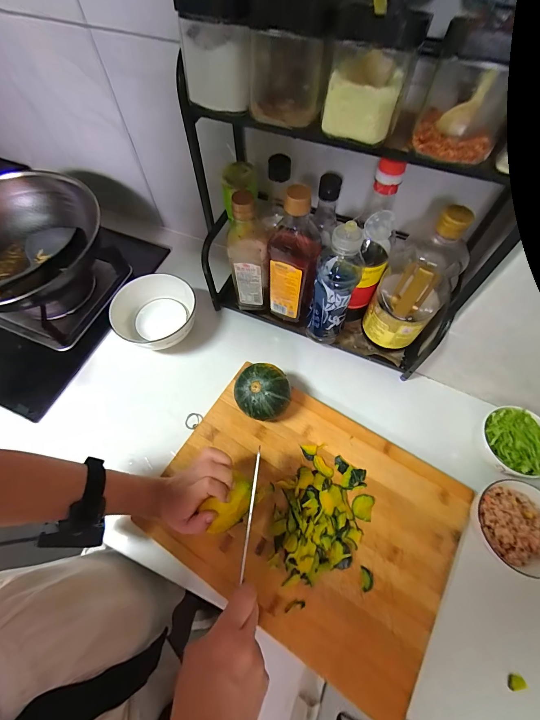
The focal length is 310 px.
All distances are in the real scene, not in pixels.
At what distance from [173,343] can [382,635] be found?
515 millimetres

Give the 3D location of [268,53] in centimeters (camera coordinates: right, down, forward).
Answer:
(-0.2, -27.9, 28.0)

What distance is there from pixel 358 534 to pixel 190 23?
24.28 inches

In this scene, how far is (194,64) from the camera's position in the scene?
0.319 m

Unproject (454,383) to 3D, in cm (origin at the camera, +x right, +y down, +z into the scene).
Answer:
(32.4, 4.0, 54.0)

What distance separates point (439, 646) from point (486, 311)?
1.509 feet

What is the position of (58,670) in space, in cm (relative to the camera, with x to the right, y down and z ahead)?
(-18.5, 27.1, 26.9)

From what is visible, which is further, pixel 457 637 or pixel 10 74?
pixel 10 74

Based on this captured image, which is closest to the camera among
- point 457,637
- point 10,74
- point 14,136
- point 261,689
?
point 261,689

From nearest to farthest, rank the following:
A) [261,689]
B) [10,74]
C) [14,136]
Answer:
[261,689] → [10,74] → [14,136]

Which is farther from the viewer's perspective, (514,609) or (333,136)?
(514,609)

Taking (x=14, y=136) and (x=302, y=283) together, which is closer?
(x=302, y=283)

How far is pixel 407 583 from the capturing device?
0.409m

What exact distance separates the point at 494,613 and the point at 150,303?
74.4 cm

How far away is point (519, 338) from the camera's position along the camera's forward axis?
1.331 ft

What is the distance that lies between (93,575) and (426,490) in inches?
18.42

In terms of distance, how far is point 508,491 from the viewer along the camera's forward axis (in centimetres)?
44.1

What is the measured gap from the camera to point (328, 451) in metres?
0.489

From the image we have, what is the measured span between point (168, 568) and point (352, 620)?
10.07 inches

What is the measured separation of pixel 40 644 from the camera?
10.95 inches

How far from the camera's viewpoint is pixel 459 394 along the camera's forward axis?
1.843 feet

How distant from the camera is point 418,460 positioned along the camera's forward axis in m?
0.485

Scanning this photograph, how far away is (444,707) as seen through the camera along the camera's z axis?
1.265ft
